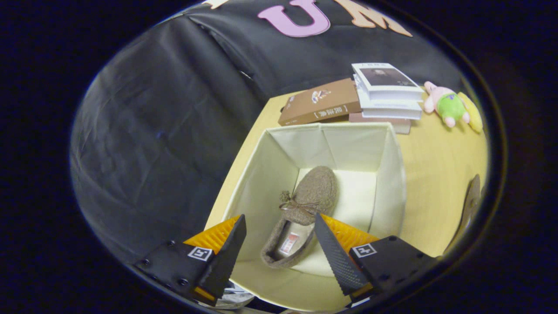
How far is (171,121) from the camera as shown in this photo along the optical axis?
18.06 inches

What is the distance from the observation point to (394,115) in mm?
262

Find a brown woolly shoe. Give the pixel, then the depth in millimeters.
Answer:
(305, 205), 239 millimeters

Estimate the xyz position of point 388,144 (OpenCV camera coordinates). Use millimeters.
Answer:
(142, -28, 152)

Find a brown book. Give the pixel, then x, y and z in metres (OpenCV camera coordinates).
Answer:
(320, 104), at (0.116, -0.200, 0.390)

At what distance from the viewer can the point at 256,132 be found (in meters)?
0.620

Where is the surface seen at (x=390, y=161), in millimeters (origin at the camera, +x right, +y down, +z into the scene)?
(139, -2, 146)

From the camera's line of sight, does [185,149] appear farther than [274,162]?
Yes

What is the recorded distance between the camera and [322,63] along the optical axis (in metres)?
0.564

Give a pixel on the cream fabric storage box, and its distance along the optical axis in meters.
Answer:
(387,183), 0.154 meters

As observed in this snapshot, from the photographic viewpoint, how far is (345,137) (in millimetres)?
197

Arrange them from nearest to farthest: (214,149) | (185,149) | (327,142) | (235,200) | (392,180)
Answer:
(392,180) < (235,200) < (327,142) < (185,149) < (214,149)

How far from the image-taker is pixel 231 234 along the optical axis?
0.317ft

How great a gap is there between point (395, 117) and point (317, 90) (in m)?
0.302

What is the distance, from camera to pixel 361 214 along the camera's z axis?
224 mm

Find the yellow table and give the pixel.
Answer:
[436,174]

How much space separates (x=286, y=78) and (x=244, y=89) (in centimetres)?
25.9

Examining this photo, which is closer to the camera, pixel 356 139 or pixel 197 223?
pixel 356 139

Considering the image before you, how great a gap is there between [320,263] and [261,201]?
0.591 ft

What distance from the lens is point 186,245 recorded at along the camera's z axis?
2.46 inches

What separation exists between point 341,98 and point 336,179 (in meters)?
0.263
